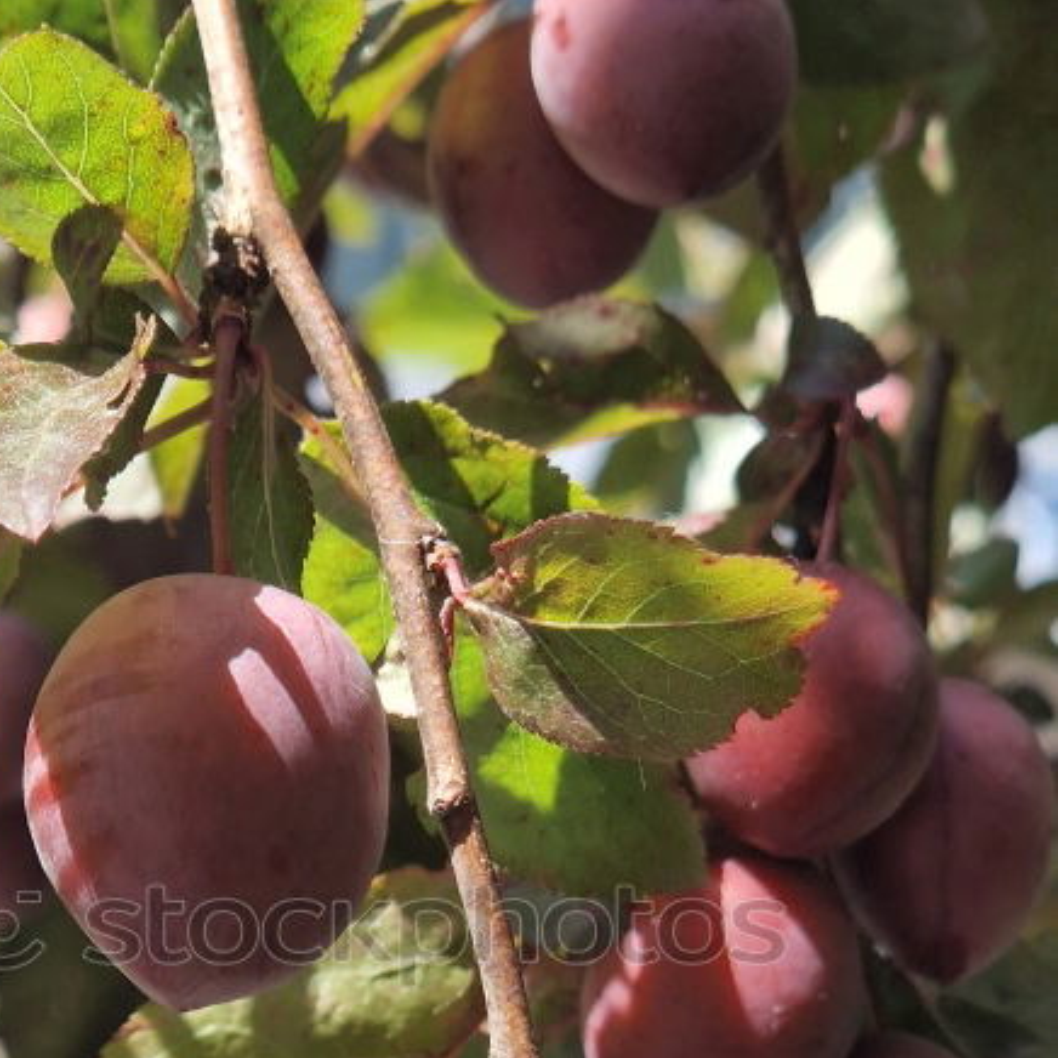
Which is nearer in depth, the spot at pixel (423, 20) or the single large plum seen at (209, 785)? The single large plum seen at (209, 785)
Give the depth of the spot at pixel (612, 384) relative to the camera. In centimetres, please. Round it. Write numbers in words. Forty-nine centimetres
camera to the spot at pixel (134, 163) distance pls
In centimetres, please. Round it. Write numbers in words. Thirty-nine centimetres
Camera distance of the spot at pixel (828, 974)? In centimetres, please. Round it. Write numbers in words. Forty-four centimetres
